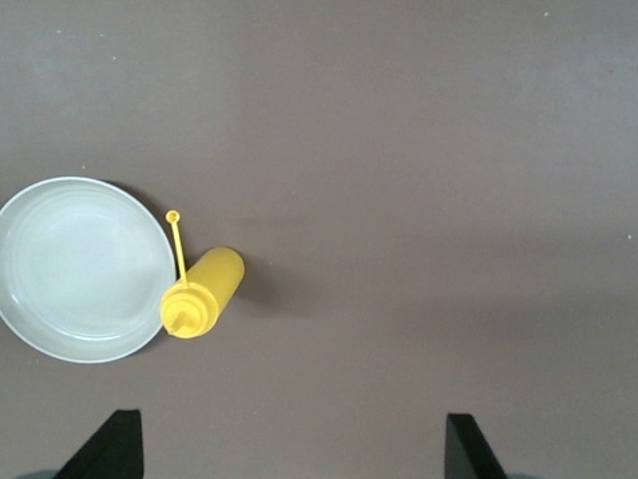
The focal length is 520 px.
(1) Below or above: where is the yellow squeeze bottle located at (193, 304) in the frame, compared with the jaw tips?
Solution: The yellow squeeze bottle located at (193, 304) appears above the jaw tips in the frame.
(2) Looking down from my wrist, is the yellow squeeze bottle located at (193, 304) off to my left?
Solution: Yes
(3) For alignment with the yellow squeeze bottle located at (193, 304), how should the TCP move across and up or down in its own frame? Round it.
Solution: Move 10 centimetres to the left and 2 centimetres down.
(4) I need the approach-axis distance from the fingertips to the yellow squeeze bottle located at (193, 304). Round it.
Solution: Close to 24 centimetres.
